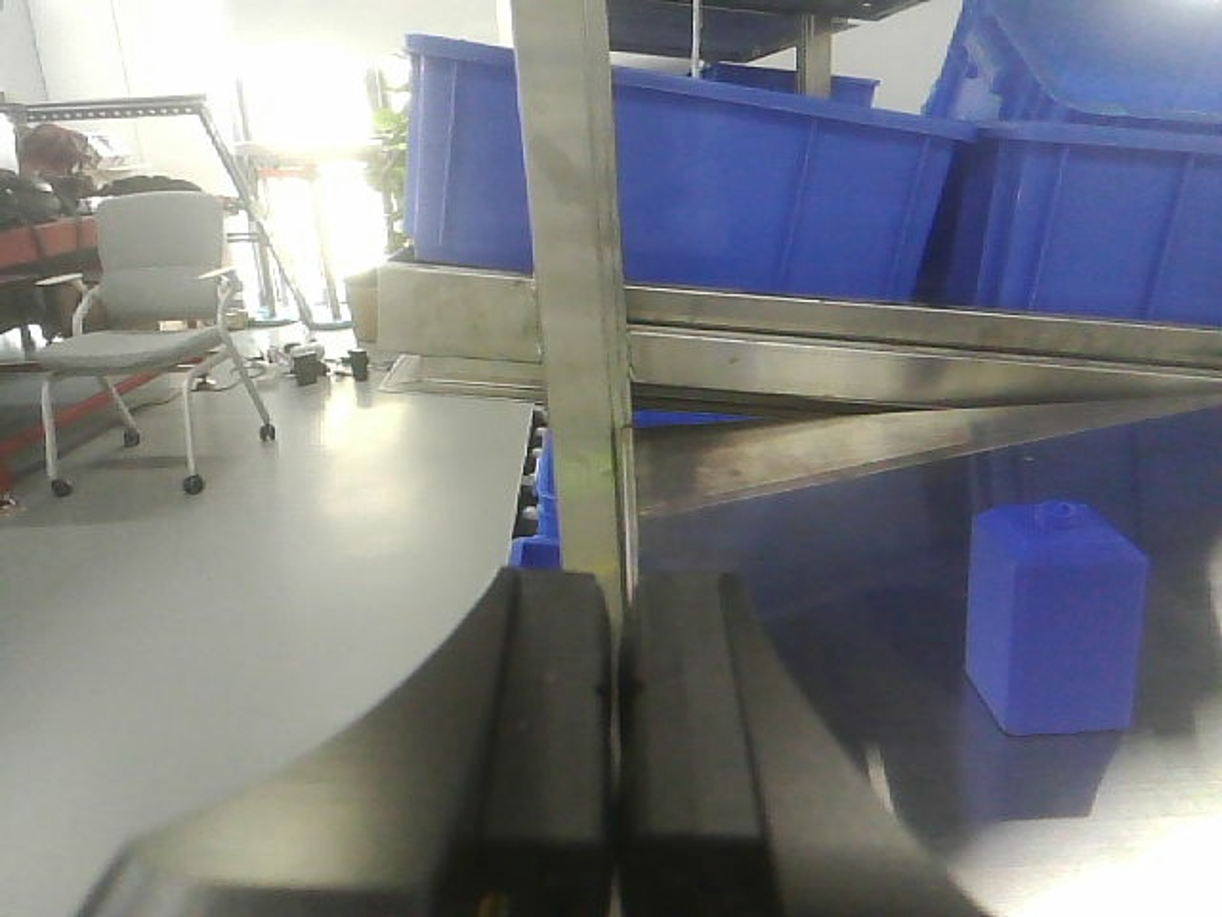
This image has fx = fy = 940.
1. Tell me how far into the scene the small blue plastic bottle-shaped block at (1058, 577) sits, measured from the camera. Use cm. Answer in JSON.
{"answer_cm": 31.7}
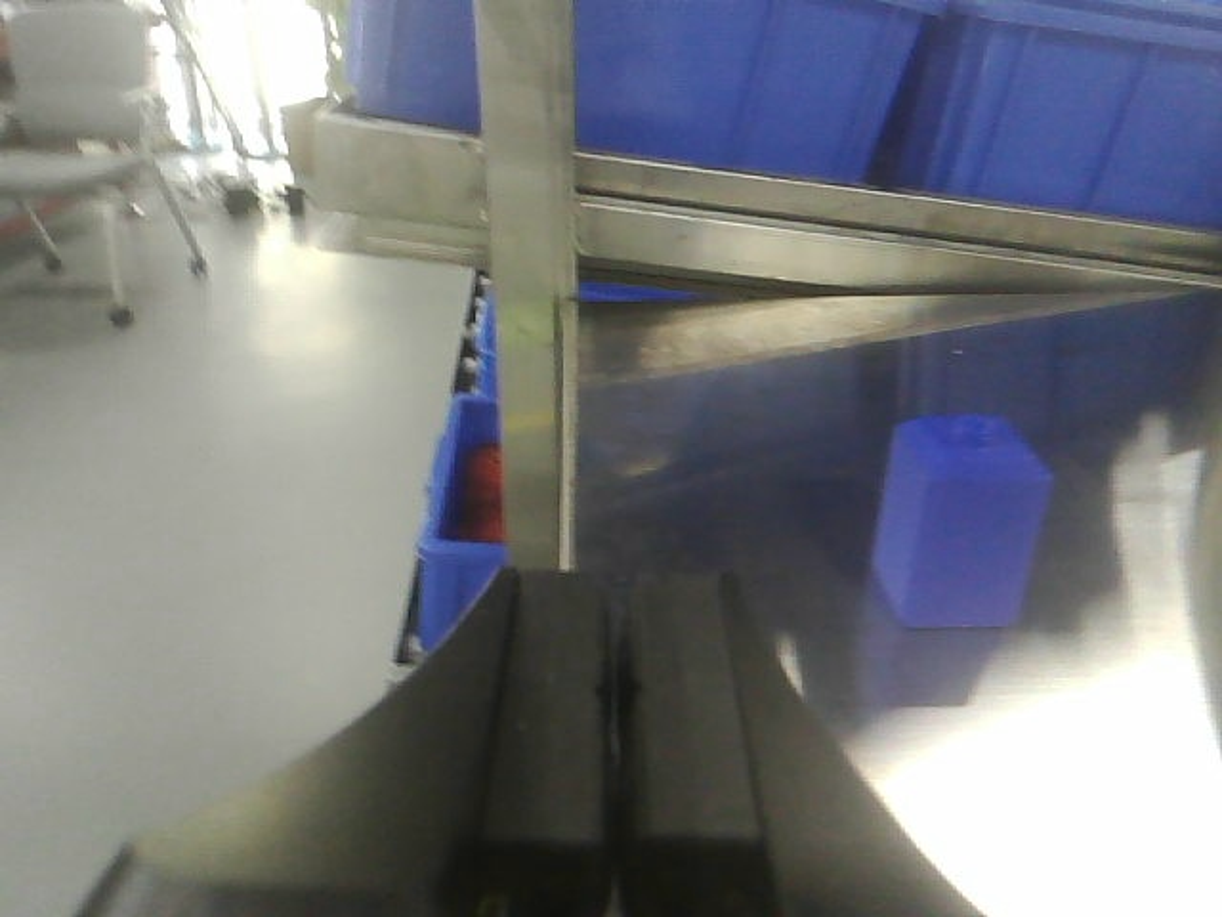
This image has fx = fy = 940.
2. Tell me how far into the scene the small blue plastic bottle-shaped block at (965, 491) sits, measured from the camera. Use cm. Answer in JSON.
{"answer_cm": 33.5}
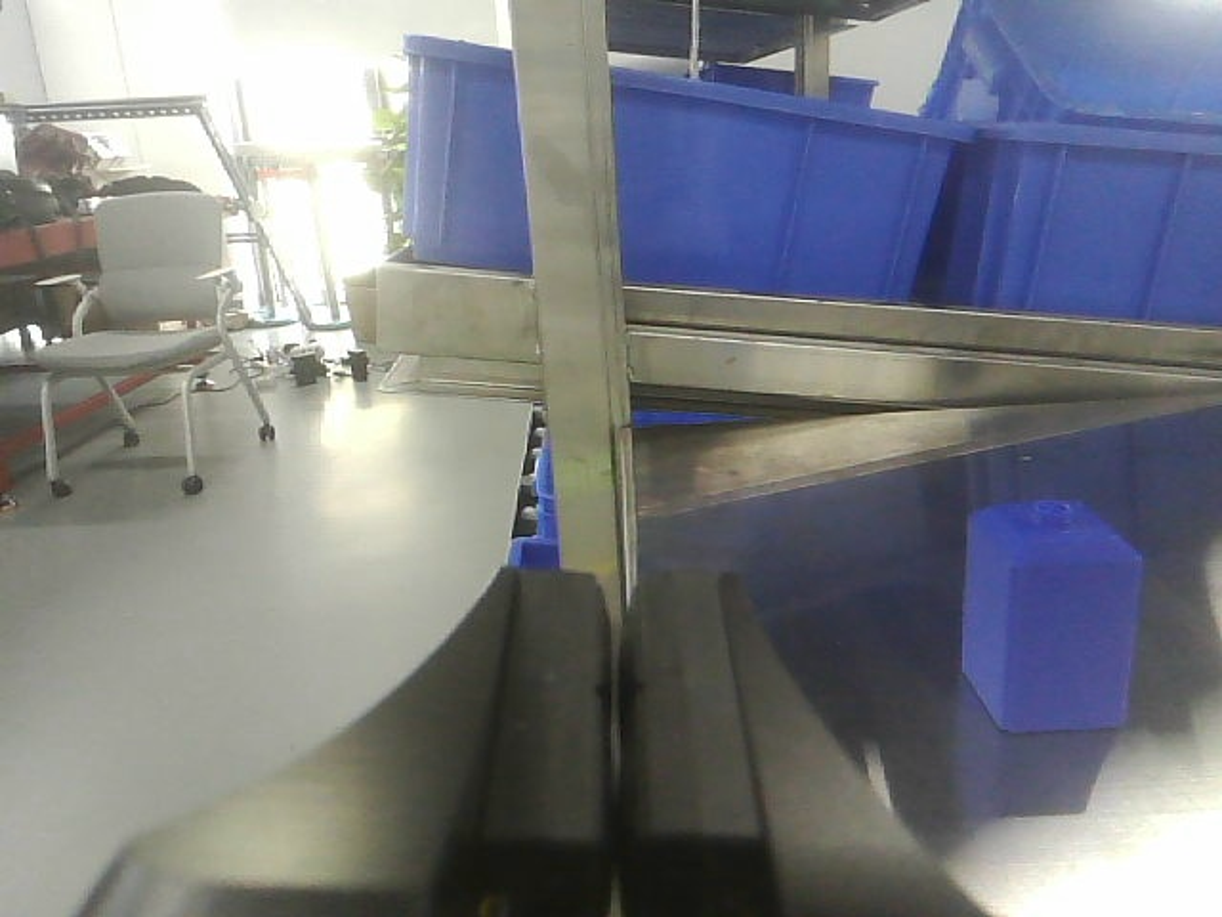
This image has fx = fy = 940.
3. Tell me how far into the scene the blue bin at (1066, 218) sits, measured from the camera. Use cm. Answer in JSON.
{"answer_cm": 75.3}
